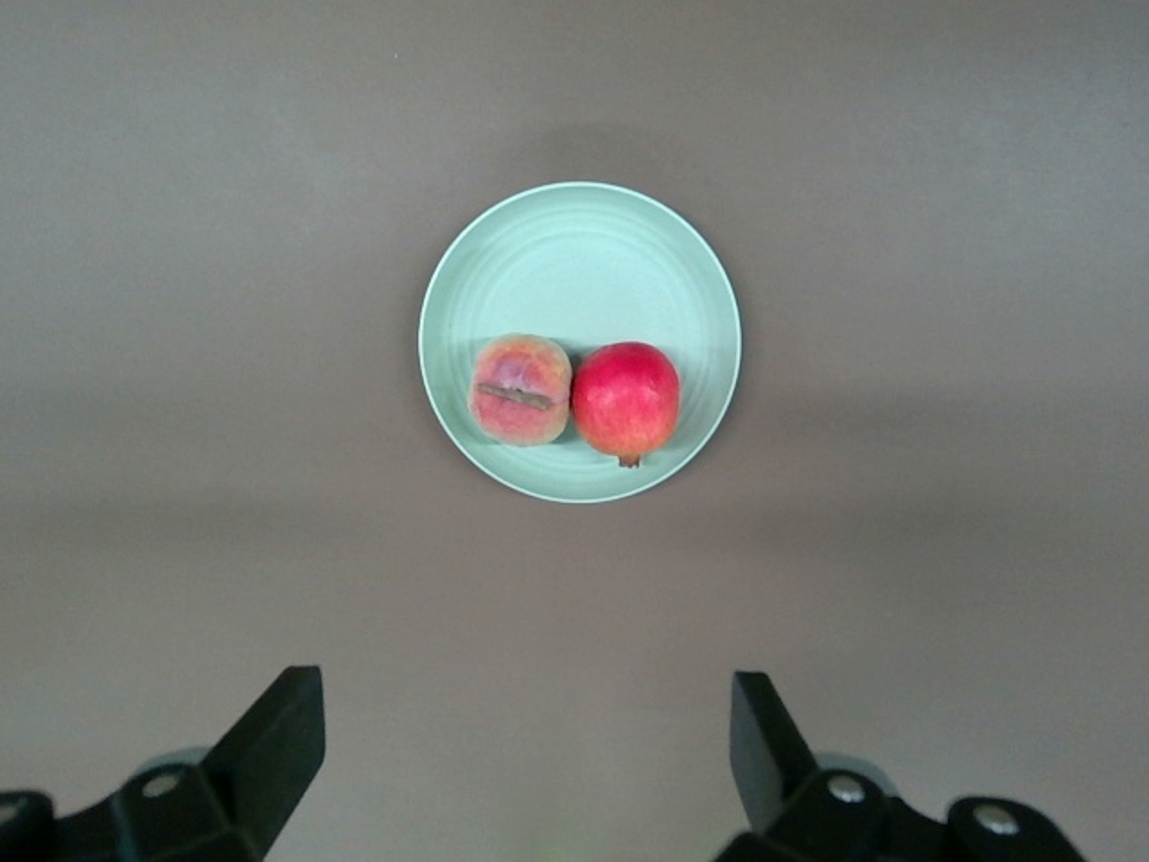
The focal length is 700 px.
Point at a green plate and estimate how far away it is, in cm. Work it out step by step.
Pixel: (584, 264)
Opposite edges: (419, 342), (740, 342)
Size in pixels = 740 - 419 = 321 px
Physical size ≈ 22.6 cm
Depth = focal length × physical size / size in pixels = 700 × 22.6 / 321 = 49.3 cm
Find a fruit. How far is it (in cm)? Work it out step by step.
Pixel: (623, 390)
Opposite edges: (625, 343), (625, 466)
Size in pixels = 466 - 343 = 123 px
Physical size ≈ 8.7 cm
Depth = focal length × physical size / size in pixels = 700 × 8.7 / 123 = 49.5 cm
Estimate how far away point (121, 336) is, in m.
0.52
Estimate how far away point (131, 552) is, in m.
0.56
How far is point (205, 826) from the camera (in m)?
0.10
